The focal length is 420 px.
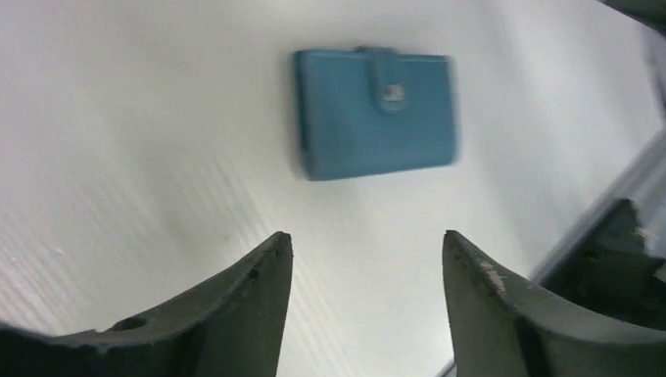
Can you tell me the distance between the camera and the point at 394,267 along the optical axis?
0.284 meters

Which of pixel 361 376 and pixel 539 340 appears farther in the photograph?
pixel 361 376

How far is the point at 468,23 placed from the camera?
0.314 meters

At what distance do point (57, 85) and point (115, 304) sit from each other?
105 mm

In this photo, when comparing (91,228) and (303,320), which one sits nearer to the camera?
(91,228)

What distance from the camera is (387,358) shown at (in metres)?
0.282

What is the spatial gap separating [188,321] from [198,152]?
16.4cm

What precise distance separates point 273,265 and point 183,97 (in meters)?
0.139

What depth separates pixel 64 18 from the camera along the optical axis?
0.666 feet

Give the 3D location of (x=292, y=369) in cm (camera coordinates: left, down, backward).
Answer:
(2.3, 10.7, -25.2)

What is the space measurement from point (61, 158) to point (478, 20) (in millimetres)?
288

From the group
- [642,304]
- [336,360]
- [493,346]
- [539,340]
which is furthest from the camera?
[642,304]

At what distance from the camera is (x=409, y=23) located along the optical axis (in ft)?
0.950

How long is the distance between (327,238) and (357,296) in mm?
44

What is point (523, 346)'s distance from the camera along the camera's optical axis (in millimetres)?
68

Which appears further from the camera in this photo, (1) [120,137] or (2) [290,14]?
(2) [290,14]

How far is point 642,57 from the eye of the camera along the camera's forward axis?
42.7cm

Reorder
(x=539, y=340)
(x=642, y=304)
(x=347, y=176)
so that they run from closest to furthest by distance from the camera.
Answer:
(x=539, y=340) → (x=347, y=176) → (x=642, y=304)

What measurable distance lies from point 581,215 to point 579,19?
0.186 metres

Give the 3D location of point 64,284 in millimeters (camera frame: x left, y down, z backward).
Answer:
(122, 44, -203)

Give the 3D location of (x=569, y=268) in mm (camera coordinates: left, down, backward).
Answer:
(-212, 72, -360)

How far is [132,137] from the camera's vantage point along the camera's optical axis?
0.707 ft

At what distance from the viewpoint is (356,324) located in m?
0.272
